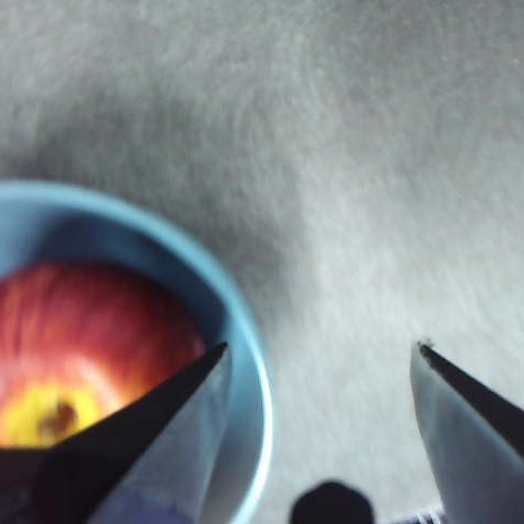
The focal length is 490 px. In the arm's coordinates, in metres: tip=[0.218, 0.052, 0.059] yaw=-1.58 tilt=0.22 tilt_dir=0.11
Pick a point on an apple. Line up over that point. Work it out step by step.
Apple: at (67, 348)
Spot straight below the gripper: (328, 306)
Error right in the picture ≈ -0.064 m
Error up in the picture ≈ 0.004 m
Picture right, in the arm's axes = (cos(yaw), sin(yaw)) = (cos(-1.58), sin(-1.58)) = (-0.009, -1.000)
Picture up, in the arm's axes = (-sin(yaw), cos(yaw)) = (1.000, -0.009)
Move = error right × picture right + error up × picture up = -0.064 × (-0.009, -1.000) + 0.004 × (1.000, -0.009) = (0.005, 0.064) m
Target = tip + move = (0.218, 0.052) + (0.005, 0.064) = (0.223, 0.116) m
Distance to move = √(0.005² + 0.064²) = 0.064 m
Lined up to begin with (within 0.02 m)? 0.064 ≥ 0.02, so no
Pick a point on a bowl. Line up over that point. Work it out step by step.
Bowl: at (245, 360)
Spot straight below the gripper: (328, 306)
Error right in the picture ≈ -0.026 m
Error up in the picture ≈ -0.009 m
Picture right, in the arm's axes = (cos(yaw), sin(yaw)) = (cos(-1.58), sin(-1.58)) = (-0.009, -1.000)
Picture up, in the arm's axes = (-sin(yaw), cos(yaw)) = (1.000, -0.009)
Move = error right × picture right + error up × picture up = -0.026 × (-0.009, -1.000) + (-0.009) × (1.000, -0.009) = (-0.009, 0.026) m
Target = tip + move = (0.218, 0.052) + (-0.009, 0.026) = (0.209, 0.078) m
Distance to move = √((-0.009)² + 0.026²) = 0.028 m
Lined up to begin with (within 0.02 m)? 0.028 ≥ 0.02, so no
